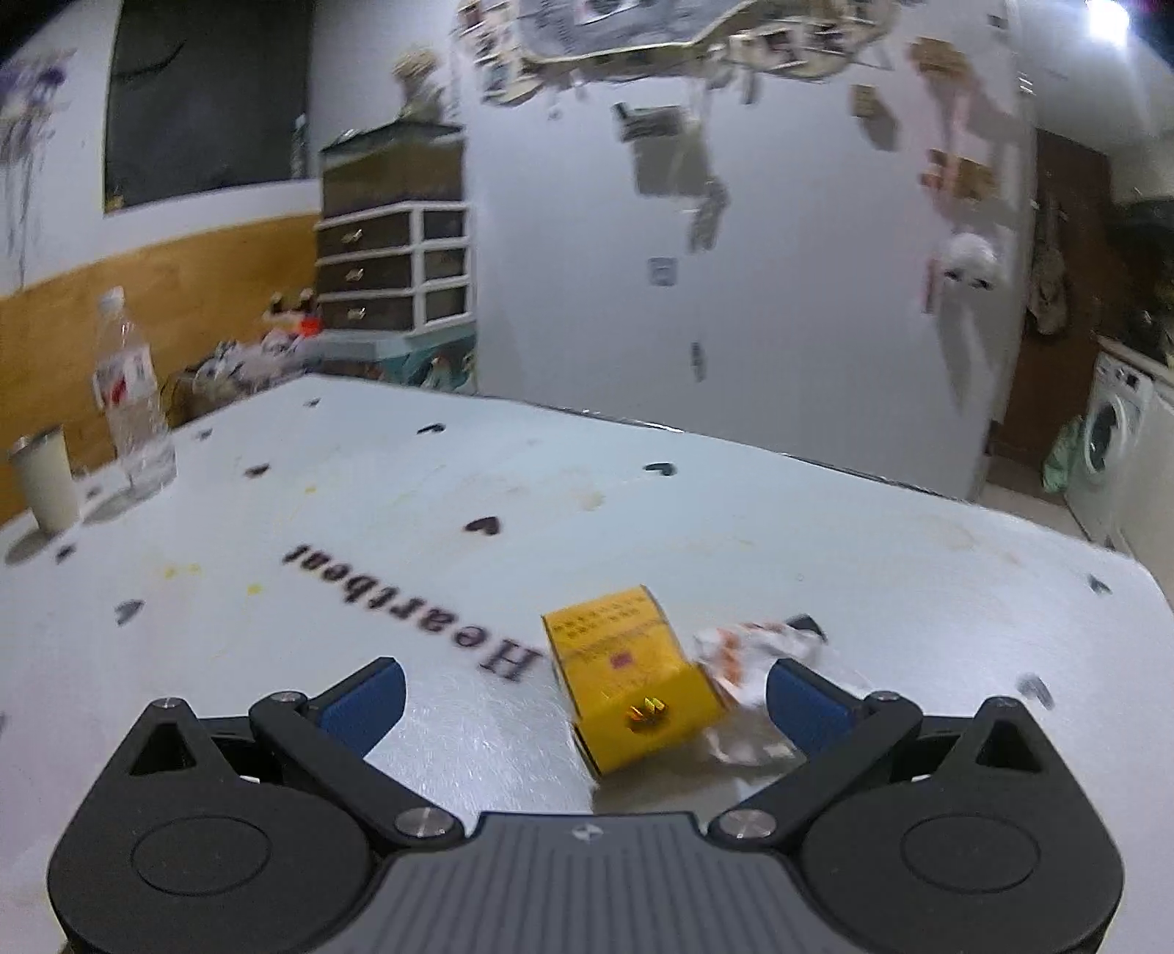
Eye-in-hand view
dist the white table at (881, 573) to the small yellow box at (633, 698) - 9.5 inches
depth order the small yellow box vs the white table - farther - the white table
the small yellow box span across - 2.0 inches
